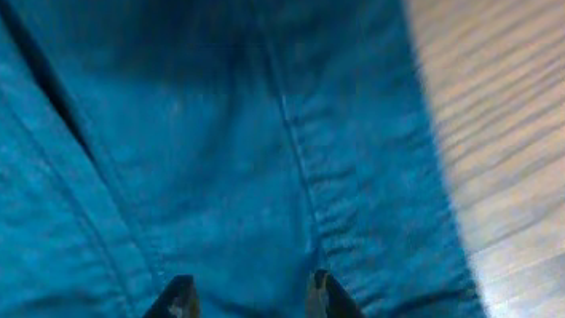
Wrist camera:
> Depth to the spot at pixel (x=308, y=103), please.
The camera is separated from the spot at pixel (x=308, y=103) by 6.8 in.
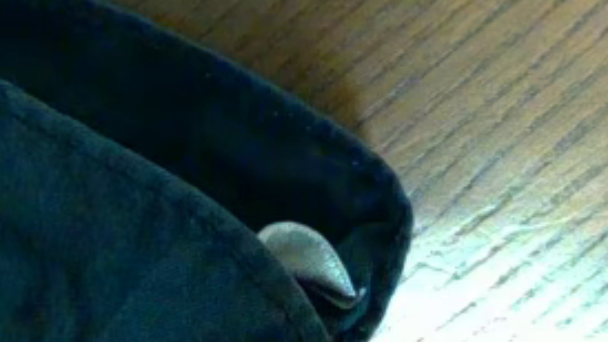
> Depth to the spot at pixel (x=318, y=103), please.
The camera is separated from the spot at pixel (x=318, y=103) by 4.7 in.
